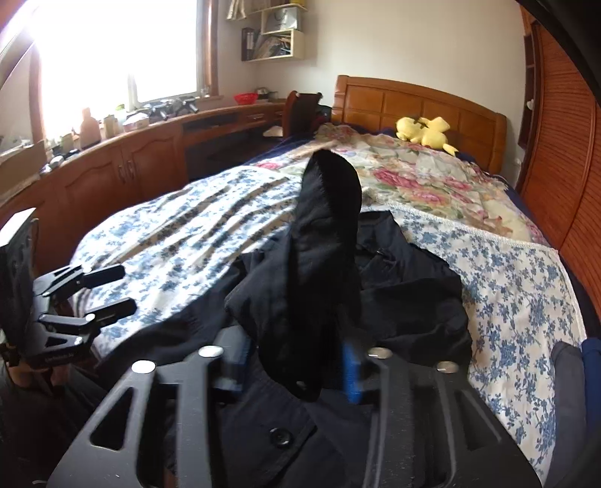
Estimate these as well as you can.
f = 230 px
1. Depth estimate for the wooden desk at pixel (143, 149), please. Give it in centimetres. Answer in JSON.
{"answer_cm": 92.4}
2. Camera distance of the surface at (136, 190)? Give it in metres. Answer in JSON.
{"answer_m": 0.974}
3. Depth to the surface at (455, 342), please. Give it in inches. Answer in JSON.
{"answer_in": 10.9}
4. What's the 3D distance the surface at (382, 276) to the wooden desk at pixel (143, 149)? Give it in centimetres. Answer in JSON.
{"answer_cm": 120.6}
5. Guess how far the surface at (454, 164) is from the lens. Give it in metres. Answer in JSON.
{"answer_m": 1.133}
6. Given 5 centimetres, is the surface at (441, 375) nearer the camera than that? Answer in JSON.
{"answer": false}
